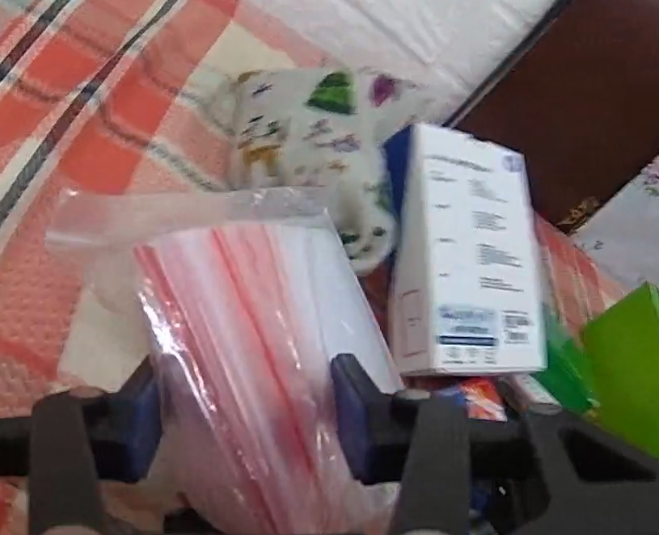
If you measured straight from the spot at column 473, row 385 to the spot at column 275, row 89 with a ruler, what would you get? Roughly 17.3 cm.
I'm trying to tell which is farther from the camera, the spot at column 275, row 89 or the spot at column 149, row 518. The spot at column 275, row 89.
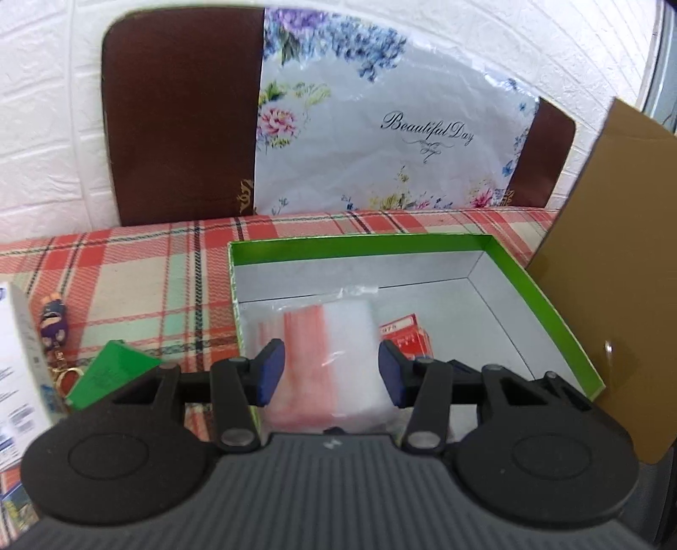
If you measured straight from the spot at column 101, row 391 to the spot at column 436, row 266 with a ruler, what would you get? Roughly 31.3 cm.
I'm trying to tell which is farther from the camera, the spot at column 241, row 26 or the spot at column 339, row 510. The spot at column 241, row 26.
